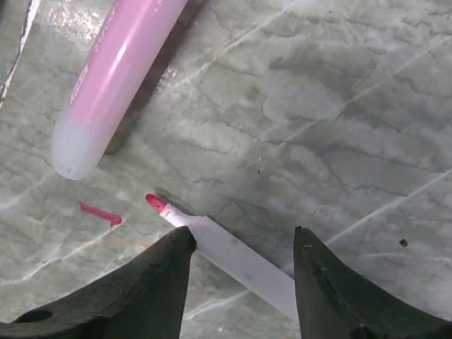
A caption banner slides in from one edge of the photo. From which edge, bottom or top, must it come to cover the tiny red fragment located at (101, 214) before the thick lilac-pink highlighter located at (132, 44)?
bottom
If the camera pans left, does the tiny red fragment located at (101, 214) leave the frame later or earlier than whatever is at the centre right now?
later
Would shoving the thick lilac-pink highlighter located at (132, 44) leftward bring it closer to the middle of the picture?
no
